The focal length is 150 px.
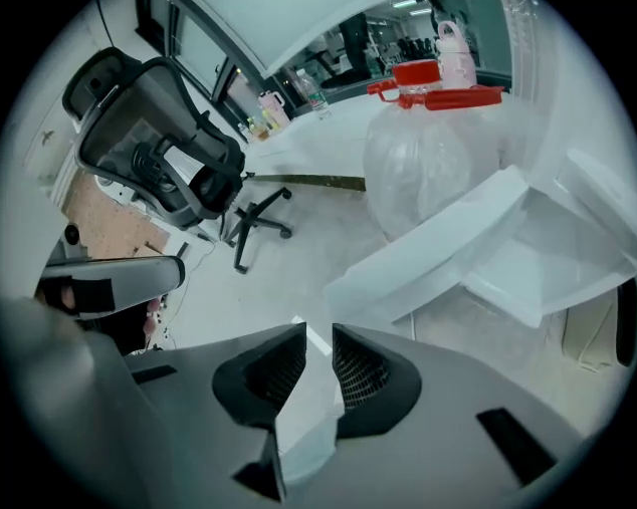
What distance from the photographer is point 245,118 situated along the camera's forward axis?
1308 mm

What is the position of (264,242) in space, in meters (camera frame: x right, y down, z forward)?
(-0.354, -0.079, 0.969)

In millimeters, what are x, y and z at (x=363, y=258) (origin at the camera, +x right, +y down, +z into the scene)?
(175, 16, 583)

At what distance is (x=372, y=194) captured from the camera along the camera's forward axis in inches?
10.06

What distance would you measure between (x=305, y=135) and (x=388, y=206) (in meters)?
0.67

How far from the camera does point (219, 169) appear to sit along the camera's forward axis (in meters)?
0.52

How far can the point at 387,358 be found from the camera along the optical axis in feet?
0.20

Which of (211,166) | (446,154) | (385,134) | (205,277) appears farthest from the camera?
(205,277)

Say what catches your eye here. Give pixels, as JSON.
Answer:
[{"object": "water jug", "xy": [434, 149]}, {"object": "cabinet door", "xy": [440, 244]}]

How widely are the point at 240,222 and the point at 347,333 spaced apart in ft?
3.44

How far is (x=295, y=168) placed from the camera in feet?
3.13

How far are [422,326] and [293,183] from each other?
49.02 inches

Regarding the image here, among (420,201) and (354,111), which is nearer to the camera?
(420,201)

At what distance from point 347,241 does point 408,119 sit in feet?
1.76

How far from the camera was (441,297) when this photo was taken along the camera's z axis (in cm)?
38.1

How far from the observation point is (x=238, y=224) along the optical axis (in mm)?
989

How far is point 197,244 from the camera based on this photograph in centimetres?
189.2

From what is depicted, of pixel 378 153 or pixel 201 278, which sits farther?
pixel 201 278
